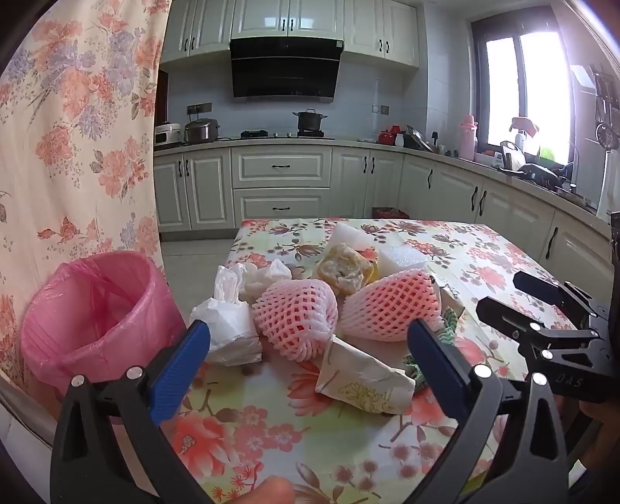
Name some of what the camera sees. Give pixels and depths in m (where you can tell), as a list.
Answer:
- white plastic bag (229, 326): 0.212 m
- pink-lined bin (93, 322)
- pot (310, 120): 1.706 m
- folded paper packet (364, 376): 0.183 m
- yellowish peel (345, 268): 0.310 m
- floral table (496, 271): 0.408 m

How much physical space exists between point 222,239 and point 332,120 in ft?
4.78

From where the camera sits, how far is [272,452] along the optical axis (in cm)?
15.2

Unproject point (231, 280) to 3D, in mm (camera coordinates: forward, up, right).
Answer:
(272, -29, -91)

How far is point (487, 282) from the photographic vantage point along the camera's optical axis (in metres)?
0.37

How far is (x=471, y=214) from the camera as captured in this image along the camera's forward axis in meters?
1.02

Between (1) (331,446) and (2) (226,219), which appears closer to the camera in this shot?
(1) (331,446)

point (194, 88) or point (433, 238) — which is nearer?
point (433, 238)

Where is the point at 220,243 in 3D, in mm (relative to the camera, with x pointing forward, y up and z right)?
(1828, 97, -704)

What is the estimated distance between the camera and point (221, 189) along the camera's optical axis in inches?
66.00

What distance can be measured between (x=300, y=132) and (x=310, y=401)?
194.9 cm

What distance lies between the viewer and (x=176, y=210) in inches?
67.16

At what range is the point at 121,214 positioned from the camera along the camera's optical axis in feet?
1.45

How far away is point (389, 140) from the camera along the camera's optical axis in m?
1.73

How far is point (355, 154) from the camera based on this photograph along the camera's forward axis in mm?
1657

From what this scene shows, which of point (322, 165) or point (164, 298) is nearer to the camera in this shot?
point (164, 298)

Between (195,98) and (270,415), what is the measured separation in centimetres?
248.3

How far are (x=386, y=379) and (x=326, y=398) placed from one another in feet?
0.22
